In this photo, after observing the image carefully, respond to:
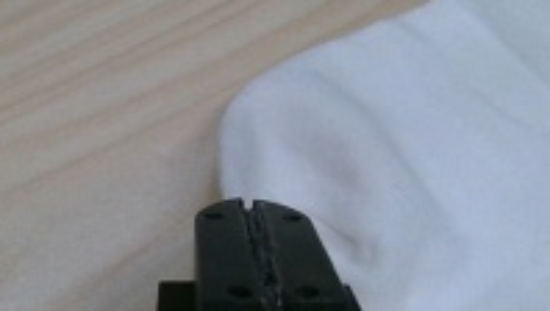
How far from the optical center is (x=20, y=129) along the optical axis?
134 millimetres

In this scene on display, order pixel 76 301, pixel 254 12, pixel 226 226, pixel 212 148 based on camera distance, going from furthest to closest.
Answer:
pixel 254 12 > pixel 212 148 > pixel 76 301 > pixel 226 226

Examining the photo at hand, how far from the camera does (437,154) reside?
5.48 inches

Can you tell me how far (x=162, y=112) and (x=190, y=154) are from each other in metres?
0.013

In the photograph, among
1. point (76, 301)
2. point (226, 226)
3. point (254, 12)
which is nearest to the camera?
point (226, 226)

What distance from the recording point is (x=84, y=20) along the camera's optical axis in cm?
15.5

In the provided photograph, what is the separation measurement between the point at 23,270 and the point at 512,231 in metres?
0.108

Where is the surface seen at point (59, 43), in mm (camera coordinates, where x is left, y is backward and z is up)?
(54, -150, 28)

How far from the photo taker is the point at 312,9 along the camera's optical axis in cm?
17.1

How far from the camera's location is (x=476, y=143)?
0.494ft

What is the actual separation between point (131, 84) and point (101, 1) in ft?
0.093

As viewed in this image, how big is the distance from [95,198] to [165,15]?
0.187ft

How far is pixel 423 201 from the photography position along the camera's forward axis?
0.413 ft

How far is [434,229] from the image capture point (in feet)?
0.398

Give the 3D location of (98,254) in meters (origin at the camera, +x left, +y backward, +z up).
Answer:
(0.037, -0.122, -0.021)

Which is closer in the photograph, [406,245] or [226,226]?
[226,226]

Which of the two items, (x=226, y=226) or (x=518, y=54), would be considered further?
(x=518, y=54)

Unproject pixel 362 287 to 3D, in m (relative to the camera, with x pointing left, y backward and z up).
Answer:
(-0.015, -0.108, -0.024)

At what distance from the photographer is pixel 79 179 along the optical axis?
0.427 feet

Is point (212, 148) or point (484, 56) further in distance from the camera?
point (484, 56)

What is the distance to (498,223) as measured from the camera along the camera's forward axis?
142 mm

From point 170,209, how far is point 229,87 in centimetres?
3.7
